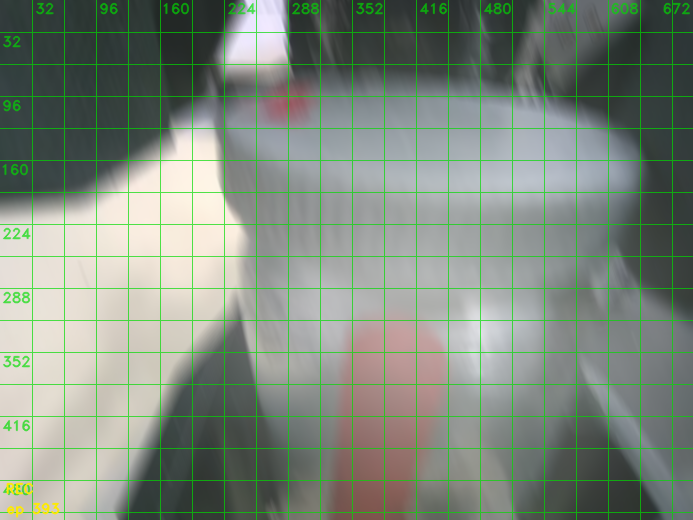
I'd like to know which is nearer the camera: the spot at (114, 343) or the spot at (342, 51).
spot at (342, 51)
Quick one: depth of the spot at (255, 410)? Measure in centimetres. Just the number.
6.1
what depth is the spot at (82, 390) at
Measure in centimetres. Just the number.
22.3
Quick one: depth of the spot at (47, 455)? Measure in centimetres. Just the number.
19.2
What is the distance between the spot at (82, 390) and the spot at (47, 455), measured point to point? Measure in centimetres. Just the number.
3.7
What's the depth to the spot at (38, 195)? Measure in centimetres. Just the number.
6.3
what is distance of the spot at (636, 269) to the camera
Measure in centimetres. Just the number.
6.1
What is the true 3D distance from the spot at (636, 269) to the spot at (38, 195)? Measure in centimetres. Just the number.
8.8
